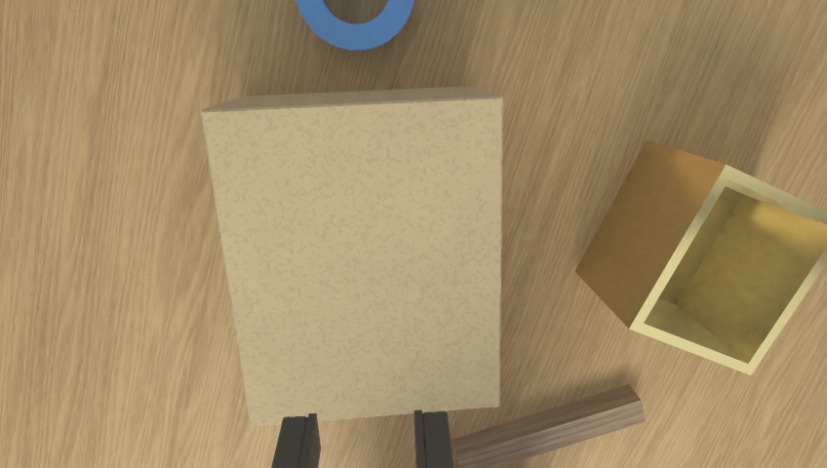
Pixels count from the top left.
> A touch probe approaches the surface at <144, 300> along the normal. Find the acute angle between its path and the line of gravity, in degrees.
0
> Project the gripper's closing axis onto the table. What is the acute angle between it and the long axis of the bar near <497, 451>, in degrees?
16
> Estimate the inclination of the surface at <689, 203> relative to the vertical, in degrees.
0
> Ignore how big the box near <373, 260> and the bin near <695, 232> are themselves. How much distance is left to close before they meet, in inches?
2.4
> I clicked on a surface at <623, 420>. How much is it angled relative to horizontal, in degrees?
0
